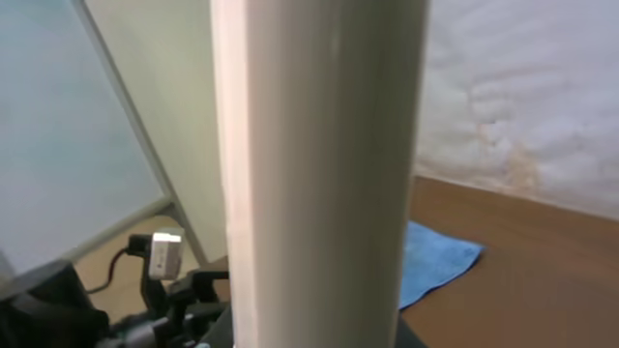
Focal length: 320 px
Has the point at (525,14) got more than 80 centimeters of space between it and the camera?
no
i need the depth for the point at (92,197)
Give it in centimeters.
83 centimeters
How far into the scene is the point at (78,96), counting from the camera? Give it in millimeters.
807 millimeters
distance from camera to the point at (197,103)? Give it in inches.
37 inches
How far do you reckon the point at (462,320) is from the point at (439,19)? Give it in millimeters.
578 millimeters
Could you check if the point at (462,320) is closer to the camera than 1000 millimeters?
yes
